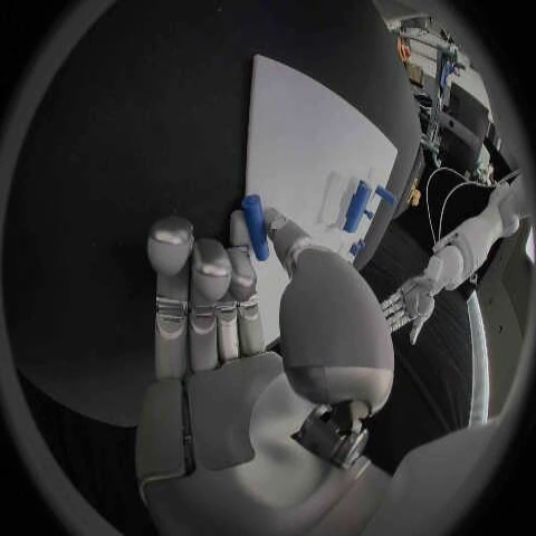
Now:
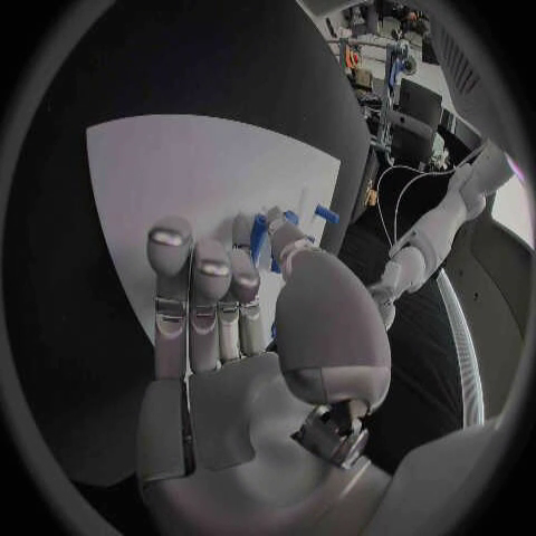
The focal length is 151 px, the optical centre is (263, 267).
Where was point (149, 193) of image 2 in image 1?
[283, 123]
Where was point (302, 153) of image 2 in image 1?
[375, 134]
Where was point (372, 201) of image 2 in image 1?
[415, 201]
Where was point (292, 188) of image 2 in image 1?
[365, 161]
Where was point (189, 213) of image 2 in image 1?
[304, 153]
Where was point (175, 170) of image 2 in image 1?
[304, 114]
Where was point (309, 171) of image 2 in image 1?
[377, 151]
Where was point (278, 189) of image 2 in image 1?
[357, 158]
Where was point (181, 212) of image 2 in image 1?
[300, 149]
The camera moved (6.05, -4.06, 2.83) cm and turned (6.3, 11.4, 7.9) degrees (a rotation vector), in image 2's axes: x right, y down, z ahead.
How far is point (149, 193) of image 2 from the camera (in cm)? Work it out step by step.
In image 1: (283, 123)
Lens distortion: too large to triangulate
Depth ~ 8.0 cm
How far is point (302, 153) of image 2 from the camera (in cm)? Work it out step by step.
In image 1: (375, 134)
Lens distortion: too large to triangulate
Depth ~ 17.7 cm
